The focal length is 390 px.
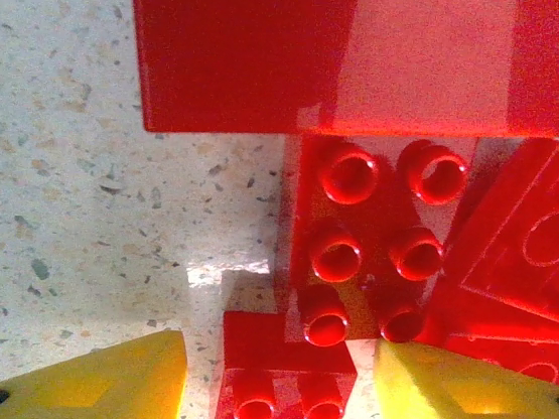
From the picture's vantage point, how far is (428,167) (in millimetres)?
66

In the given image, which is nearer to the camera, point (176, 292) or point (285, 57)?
point (285, 57)

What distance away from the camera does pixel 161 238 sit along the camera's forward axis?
0.090 m

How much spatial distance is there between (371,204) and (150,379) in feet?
0.167

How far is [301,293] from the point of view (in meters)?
0.079

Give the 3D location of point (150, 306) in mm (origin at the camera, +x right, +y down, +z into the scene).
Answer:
(-33, 25, 98)

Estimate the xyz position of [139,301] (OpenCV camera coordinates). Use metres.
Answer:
(-0.035, 0.023, 0.097)

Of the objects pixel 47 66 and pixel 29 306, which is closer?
pixel 47 66

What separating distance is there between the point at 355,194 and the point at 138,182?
47mm

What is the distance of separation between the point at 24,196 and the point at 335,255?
66 mm

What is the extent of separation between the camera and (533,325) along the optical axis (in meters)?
0.085

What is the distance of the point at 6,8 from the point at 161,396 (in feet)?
0.252

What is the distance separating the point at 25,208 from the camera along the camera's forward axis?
0.273ft

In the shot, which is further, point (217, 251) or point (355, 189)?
point (217, 251)

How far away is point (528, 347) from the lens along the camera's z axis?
0.289 feet

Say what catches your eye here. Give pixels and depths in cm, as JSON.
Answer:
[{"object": "six-stud red brick", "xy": [370, 236], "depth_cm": 7.4}, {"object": "small red brick", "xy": [280, 379], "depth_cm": 8.1}, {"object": "large red brick", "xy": [356, 50], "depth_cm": 4.9}]

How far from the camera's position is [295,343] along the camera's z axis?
0.087 meters

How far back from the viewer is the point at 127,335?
0.331 feet
